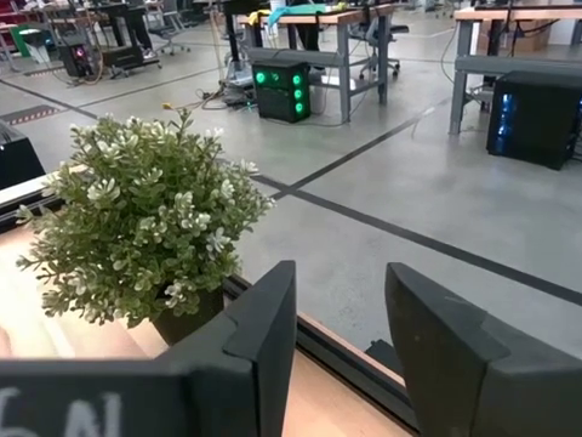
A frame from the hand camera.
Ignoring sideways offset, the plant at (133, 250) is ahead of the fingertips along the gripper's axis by 153 mm.
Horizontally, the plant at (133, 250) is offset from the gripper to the left.
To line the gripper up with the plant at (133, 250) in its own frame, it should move 131 mm left and 63 mm down.
